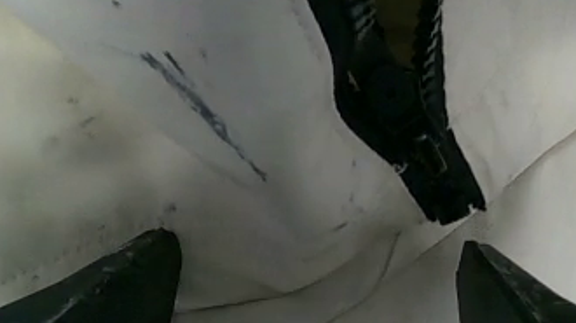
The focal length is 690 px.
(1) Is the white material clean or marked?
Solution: Marked with dark smudges
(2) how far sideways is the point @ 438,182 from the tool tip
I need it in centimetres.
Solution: right: 2.7 centimeters
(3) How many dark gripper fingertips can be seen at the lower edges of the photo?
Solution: There are two gripper fingertips.
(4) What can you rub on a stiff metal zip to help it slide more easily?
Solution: Candle wax or pencil lead
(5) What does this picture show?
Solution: It shows a close-up of scuffed whitish material with a black zipper at the upper right, and dark gripper fingers at the bottom corners.
